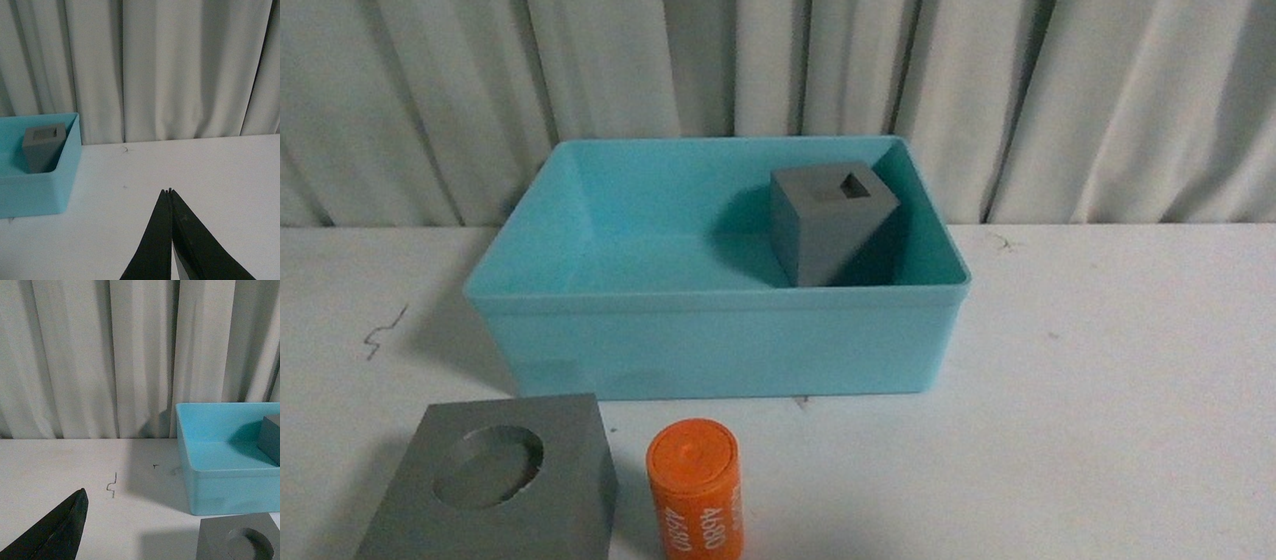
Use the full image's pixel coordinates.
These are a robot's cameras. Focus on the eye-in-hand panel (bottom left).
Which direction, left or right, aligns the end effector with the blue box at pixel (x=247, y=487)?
It's right for the blue box at pixel (x=247, y=487).

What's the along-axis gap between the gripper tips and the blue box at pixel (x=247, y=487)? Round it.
Still 22 centimetres.

